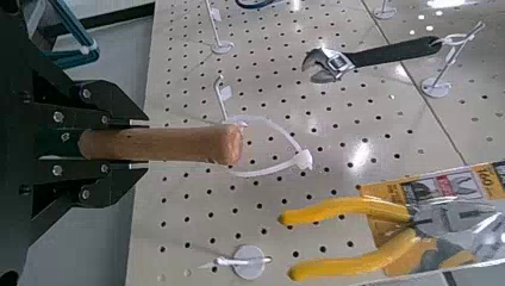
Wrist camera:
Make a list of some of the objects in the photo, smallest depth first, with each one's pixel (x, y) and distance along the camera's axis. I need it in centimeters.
yellow handled pliers: [438, 218]; 18.9 cm
white pegboard hook: [248, 262]; 26.5 cm
white pegboard hook: [435, 87]; 34.8 cm
white pegboard hook: [220, 47]; 44.7 cm

